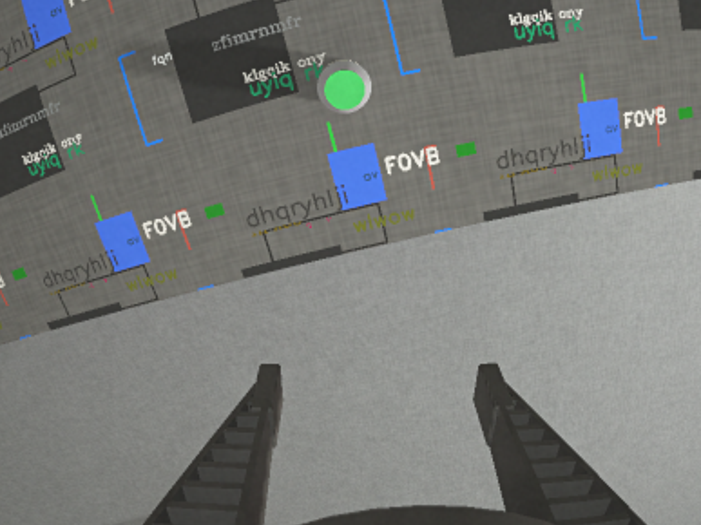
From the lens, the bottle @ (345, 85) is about 39.1 cm away.
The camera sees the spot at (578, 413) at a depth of 145.7 cm.
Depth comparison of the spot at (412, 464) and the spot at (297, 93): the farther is the spot at (412, 464).
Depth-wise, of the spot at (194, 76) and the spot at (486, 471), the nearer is the spot at (194, 76).
